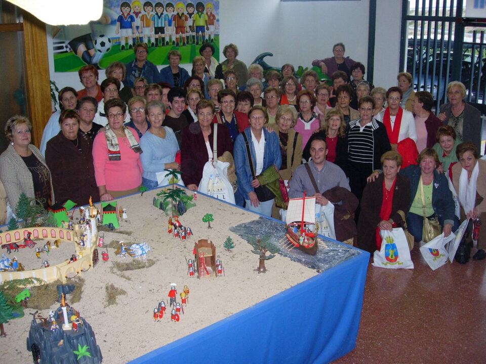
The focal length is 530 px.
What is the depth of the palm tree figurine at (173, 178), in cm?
463.7
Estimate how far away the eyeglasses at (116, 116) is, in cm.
459.3
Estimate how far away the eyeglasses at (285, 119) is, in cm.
498.9
